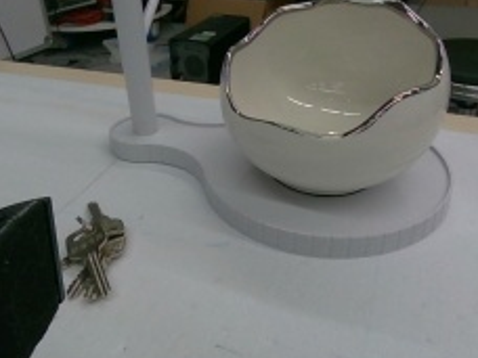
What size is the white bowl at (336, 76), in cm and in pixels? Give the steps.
Actual size ≈ 12.5 cm
Edges: (231, 131), (444, 54)
Size in the image = √((444 − 231)² + (131 − 54)²) = 226 px
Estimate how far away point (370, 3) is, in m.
0.269
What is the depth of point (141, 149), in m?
0.349
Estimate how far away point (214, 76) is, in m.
1.701
